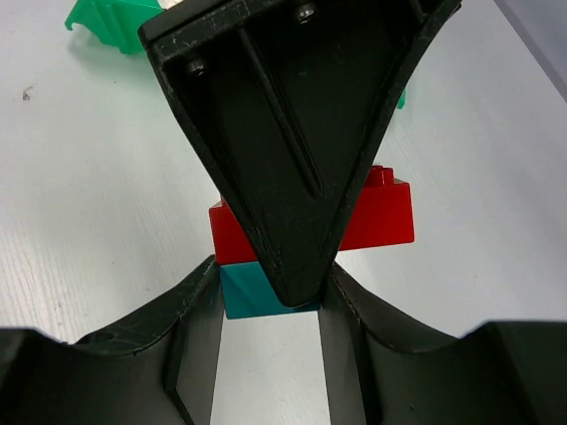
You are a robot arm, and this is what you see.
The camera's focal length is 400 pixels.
Which of these two is further from the camera: the cyan brick at x=253, y=299, point x=15, y=259? Reply in plain English.
Answer: point x=15, y=259
Taking 60 cm as the threshold, is point x=86, y=254 beyond it from the camera?
Answer: No.
What is the distance between the camera and point x=544, y=97? Round it. Reply in plain English.
Answer: Close to 46 cm.
Which is nearer to the camera, would you say: point x=406, y=126 or point x=292, y=296? Reply in plain English.
Answer: The closer one is point x=292, y=296.
Of point x=448, y=145 and point x=282, y=99, which has the smaller depth? Reply in plain English.
Answer: Point x=282, y=99 is in front.
